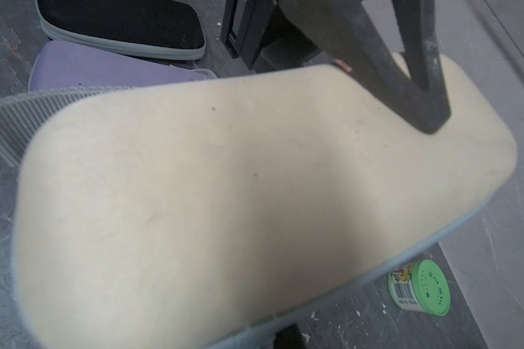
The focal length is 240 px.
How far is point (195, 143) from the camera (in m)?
0.070
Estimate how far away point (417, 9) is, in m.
0.098
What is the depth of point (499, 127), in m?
0.112
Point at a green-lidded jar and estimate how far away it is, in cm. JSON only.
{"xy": [416, 284], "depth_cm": 32.0}
